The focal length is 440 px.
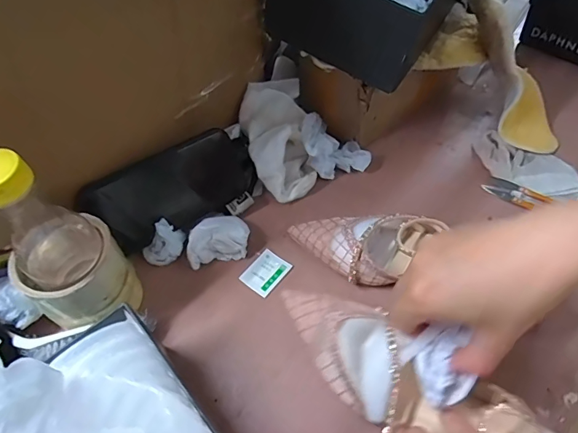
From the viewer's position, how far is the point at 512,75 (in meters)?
0.485

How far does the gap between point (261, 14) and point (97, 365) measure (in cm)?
36.7

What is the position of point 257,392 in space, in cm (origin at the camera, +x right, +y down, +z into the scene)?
(-2.7, 15.1, 37.7)

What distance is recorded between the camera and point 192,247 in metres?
0.449

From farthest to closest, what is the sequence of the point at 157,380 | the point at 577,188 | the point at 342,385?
the point at 577,188 → the point at 342,385 → the point at 157,380

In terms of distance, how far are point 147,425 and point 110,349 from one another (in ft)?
0.201

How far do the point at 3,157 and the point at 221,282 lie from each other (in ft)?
0.721

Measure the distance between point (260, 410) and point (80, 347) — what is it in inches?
6.15

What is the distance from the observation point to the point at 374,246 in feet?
1.439

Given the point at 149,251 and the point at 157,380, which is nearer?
the point at 157,380

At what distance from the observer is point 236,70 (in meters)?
0.486

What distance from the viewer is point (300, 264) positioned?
0.450 meters

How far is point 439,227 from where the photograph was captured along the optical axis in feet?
1.398

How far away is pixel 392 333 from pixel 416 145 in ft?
0.944

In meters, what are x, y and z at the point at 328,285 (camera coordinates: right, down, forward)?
(0.039, 0.068, 0.437)

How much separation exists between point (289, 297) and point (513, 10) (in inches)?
21.88

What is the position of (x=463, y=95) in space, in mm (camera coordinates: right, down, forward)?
(236, -164, 597)

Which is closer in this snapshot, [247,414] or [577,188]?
[247,414]

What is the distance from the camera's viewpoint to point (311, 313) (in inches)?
14.59

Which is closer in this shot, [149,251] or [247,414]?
[247,414]

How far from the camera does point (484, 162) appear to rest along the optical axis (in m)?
0.510

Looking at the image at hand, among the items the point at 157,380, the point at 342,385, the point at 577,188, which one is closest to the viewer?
the point at 157,380

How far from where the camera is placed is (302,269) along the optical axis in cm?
44.7
